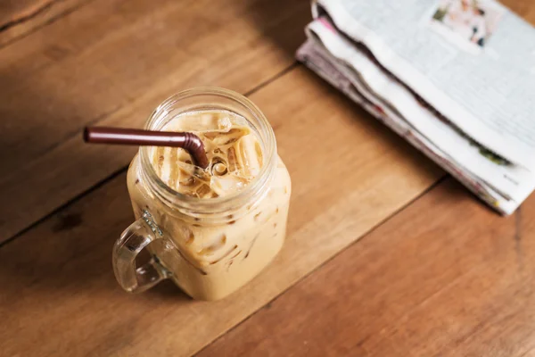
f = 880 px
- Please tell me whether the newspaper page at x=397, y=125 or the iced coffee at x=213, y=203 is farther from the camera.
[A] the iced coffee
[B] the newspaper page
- [B]
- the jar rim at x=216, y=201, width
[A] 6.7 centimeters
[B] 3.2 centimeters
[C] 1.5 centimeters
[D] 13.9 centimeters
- [A]
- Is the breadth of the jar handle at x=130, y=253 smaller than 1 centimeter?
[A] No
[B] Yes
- [A]
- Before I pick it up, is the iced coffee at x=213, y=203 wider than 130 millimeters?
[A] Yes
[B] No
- [B]
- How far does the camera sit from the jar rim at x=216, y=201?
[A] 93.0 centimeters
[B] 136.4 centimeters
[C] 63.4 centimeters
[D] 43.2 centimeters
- [D]
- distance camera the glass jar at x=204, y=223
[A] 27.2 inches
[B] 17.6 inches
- [B]
